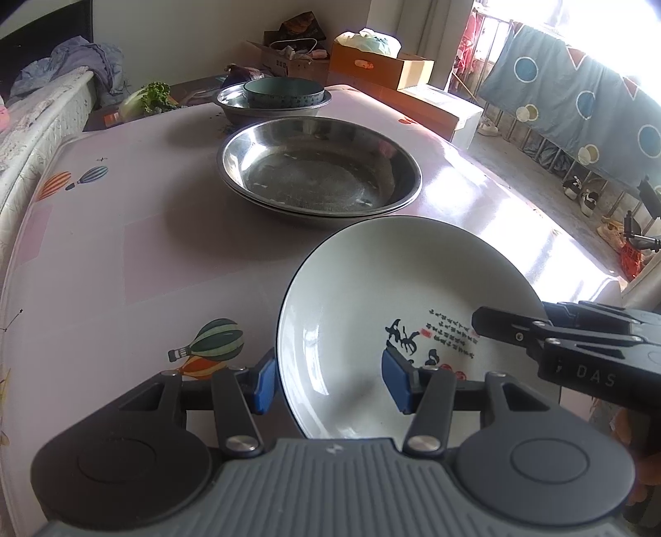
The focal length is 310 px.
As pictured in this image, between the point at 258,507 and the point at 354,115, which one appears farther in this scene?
the point at 354,115

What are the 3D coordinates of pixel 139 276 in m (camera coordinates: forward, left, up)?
(0.204, 0.148, 0.005)

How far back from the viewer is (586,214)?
5.007 ft

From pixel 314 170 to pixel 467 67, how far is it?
2.758 meters

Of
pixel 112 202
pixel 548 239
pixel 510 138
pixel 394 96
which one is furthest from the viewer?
pixel 510 138

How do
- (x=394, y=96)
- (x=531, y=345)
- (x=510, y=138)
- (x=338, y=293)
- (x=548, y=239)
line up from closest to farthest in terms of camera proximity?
(x=531, y=345), (x=338, y=293), (x=548, y=239), (x=394, y=96), (x=510, y=138)

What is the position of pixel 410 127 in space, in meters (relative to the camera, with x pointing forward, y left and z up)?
(0.459, -0.129, 0.259)

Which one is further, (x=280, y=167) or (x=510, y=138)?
(x=510, y=138)

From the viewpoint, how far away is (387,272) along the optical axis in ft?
0.653

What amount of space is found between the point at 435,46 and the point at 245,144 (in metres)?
1.493

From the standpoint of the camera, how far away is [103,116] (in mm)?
528

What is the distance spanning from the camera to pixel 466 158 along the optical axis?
0.422m

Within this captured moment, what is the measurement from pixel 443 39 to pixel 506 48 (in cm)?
111.7

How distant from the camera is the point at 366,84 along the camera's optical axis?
0.963 metres

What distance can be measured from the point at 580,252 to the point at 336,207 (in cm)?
34.7

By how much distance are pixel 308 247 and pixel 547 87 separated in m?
2.466

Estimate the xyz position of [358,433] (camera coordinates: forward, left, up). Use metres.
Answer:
(0.140, -0.013, -0.075)

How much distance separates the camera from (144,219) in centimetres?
24.3

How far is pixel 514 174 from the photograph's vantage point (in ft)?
5.360

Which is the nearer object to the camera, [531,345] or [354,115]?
[531,345]

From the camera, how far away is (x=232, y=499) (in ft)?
0.142

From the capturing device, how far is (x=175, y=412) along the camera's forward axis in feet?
0.228

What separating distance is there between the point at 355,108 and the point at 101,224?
441 millimetres
